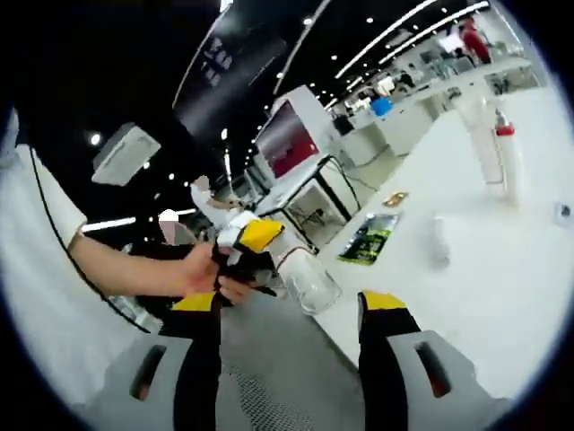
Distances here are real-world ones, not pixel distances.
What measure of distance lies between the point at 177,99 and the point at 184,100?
0.200 ft

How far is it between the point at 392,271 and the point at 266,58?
656 millimetres

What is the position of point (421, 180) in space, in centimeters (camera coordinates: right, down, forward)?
(35.3, -8.3, 41.2)

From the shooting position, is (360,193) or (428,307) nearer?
(428,307)

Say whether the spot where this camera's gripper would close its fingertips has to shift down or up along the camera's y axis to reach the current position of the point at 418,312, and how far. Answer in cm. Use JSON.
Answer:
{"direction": "down", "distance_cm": 7.2}

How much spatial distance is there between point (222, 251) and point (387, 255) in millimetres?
279

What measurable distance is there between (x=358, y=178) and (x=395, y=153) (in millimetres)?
842

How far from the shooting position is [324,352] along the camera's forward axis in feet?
0.739

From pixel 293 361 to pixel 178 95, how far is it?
3.456 ft

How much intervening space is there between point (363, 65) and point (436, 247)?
6237 millimetres

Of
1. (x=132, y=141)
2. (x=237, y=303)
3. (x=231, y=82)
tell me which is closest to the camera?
(x=237, y=303)

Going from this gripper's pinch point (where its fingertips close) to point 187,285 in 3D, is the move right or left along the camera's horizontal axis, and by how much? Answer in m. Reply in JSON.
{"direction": "left", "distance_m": 0.167}

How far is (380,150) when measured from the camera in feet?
11.351

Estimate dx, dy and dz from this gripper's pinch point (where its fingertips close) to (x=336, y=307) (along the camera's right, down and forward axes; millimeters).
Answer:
(72, 109, 163)

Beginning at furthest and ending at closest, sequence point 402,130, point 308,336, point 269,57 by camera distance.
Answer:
point 402,130
point 269,57
point 308,336

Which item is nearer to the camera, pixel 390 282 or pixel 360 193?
pixel 390 282

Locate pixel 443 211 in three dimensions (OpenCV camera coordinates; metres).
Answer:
(0.293, -0.001, 0.271)

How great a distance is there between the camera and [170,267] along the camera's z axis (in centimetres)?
25.2

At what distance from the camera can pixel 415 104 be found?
181.3 centimetres

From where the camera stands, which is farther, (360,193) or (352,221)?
(360,193)

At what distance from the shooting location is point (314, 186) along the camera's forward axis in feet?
6.550

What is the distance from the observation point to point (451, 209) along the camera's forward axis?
257 millimetres

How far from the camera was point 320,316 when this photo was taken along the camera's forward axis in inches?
11.63

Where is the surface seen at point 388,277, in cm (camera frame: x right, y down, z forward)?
(16.3, 10.5, 26.5)

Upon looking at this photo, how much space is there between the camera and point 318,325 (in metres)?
0.286

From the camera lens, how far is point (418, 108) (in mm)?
1817

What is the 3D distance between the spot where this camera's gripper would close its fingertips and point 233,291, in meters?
0.160
